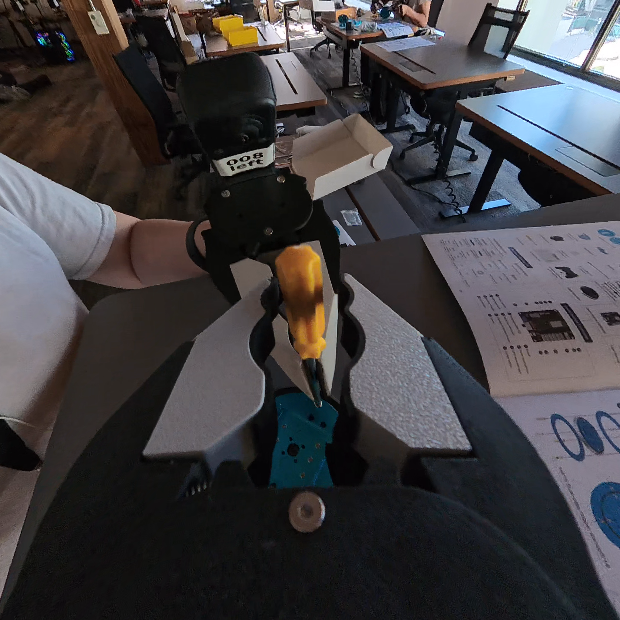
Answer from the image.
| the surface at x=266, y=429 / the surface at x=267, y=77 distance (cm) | 14.9 |
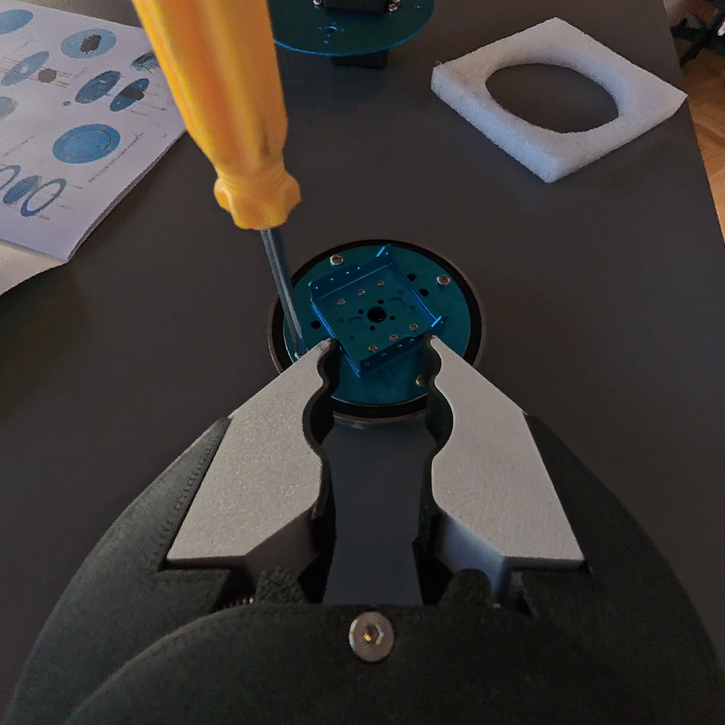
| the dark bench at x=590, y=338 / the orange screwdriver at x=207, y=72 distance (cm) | 18.0 |
